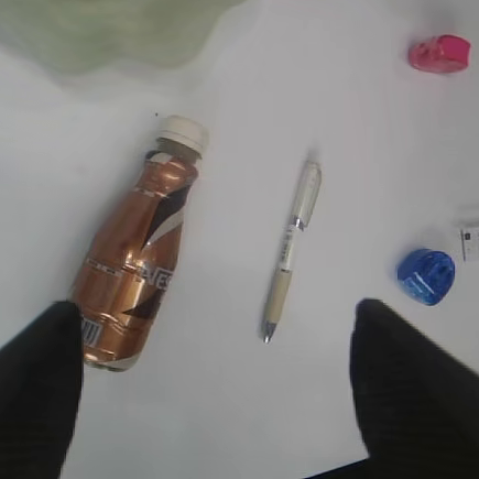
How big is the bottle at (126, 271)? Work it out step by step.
Actual size ≈ 16.3 cm
Opposite edges: (89, 364), (187, 120)
Apparent size = √((187 − 89)² + (364 − 120)²) = 263 px
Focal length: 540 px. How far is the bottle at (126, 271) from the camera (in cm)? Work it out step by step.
Depth = focal length × actual size / apparent size = 540 × 16.3 / 263 = 33.5 cm
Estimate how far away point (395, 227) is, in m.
0.430
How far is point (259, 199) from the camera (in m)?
0.405
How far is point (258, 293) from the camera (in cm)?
40.5
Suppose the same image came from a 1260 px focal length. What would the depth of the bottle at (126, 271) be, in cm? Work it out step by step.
Depth = focal length × actual size / apparent size = 1260 × 16.3 / 263 = 78.1 cm
